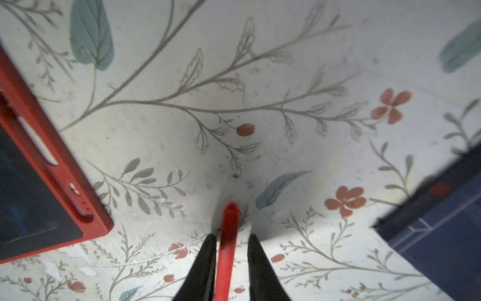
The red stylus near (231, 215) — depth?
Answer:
That's 8.9 cm.
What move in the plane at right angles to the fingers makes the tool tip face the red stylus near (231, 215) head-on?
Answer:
I'd say 0.2 cm left and 1.8 cm up.
